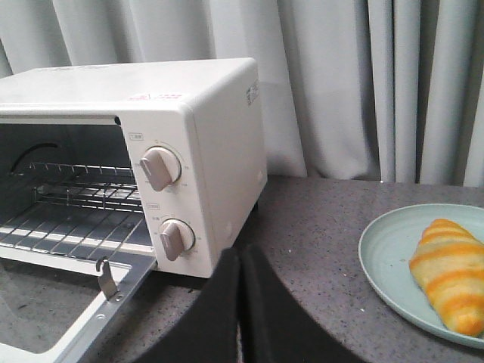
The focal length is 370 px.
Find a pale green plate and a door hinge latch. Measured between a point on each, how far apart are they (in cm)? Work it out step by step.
Pale green plate: at (386, 253), depth ≈ 41.7 cm
Door hinge latch: at (107, 278), depth ≈ 34.8 cm
Difference in the image plane ≈ 28.6 cm
Depth difference = 41.7 − 34.8 = 6.9 cm
Straight-line distance = √(difference in the image plane² + depth difference²) = √(28.6² + 6.9²) = 29.4 cm
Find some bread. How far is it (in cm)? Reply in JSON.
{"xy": [448, 274], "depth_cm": 33.0}
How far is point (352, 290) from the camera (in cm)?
38.0
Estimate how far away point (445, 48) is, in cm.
47.0
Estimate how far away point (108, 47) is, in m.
0.647
